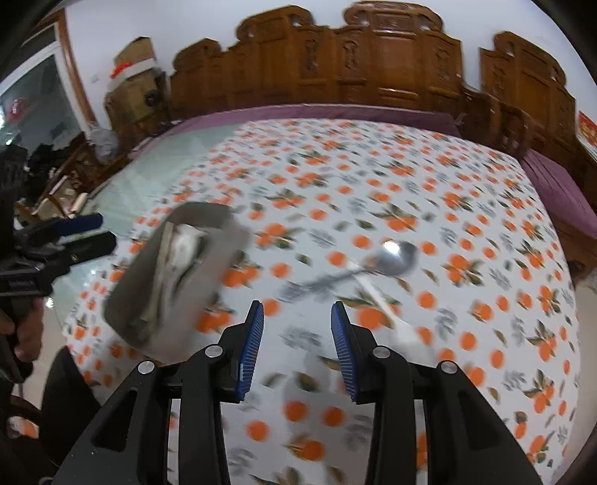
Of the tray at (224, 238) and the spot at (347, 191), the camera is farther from the spot at (347, 191).
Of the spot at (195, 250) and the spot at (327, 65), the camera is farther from the spot at (327, 65).
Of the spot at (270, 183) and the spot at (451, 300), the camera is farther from the spot at (270, 183).
